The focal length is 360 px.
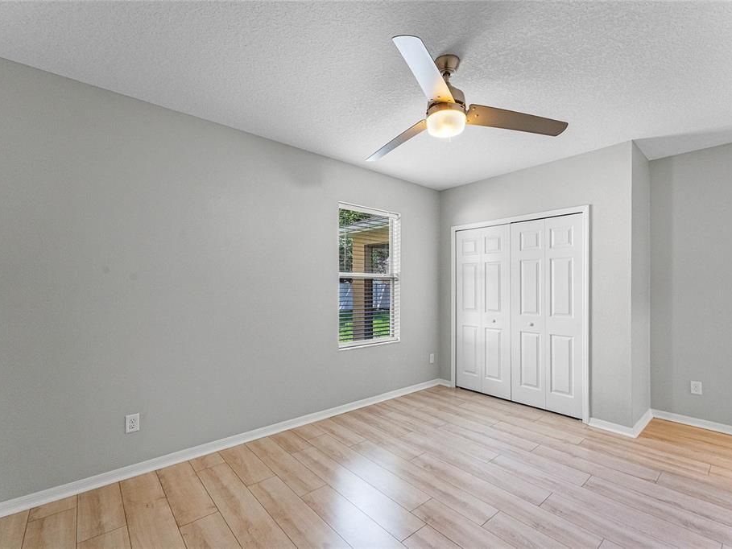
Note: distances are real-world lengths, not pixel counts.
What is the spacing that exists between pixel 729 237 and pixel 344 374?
370cm

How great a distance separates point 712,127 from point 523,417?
2.90m

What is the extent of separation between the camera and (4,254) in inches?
82.9

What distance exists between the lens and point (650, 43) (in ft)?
5.92

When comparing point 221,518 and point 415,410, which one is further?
point 415,410

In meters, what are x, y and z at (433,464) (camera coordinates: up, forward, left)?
(-1.35, 2.55, -0.49)

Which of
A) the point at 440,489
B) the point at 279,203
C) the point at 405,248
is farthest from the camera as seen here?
the point at 405,248

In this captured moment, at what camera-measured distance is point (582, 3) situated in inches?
61.8

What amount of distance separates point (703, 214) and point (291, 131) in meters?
3.74

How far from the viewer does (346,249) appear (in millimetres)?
3800

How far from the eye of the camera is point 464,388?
439 centimetres

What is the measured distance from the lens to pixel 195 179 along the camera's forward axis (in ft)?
9.17

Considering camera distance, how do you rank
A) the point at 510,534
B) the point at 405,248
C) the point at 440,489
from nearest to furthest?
the point at 510,534
the point at 440,489
the point at 405,248

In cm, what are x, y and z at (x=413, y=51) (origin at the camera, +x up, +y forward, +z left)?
(92, 149, -20)

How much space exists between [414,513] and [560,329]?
236cm

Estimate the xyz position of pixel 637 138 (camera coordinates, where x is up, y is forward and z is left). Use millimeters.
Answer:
(1159, 2987, -2323)

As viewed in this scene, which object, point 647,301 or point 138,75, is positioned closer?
point 138,75

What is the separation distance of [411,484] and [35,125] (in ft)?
10.3

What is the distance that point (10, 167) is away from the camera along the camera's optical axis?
7.02 ft

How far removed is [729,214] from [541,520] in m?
3.10

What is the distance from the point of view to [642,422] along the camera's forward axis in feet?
10.4

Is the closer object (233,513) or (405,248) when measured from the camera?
(233,513)

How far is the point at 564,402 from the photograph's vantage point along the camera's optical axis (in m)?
3.44
